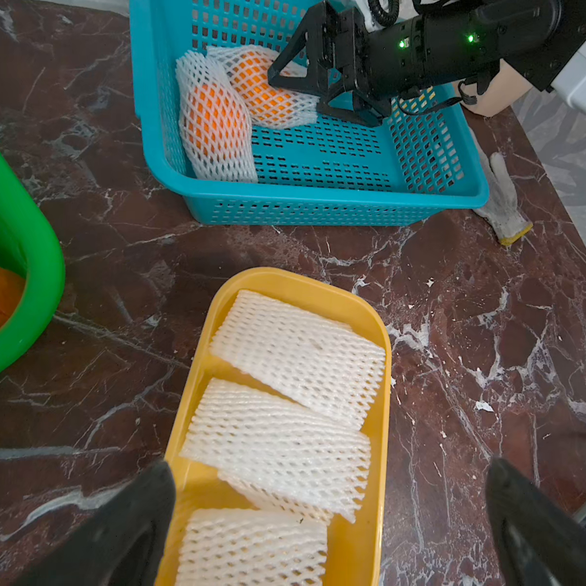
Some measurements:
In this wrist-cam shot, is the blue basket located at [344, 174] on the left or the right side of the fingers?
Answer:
right
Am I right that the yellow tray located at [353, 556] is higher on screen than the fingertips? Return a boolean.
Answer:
False
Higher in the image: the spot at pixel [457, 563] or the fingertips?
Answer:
The fingertips
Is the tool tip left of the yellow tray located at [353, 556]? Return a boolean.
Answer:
True
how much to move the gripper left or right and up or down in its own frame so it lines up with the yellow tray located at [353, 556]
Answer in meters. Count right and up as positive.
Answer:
(0.020, -0.192)
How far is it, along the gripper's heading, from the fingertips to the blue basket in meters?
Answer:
0.396
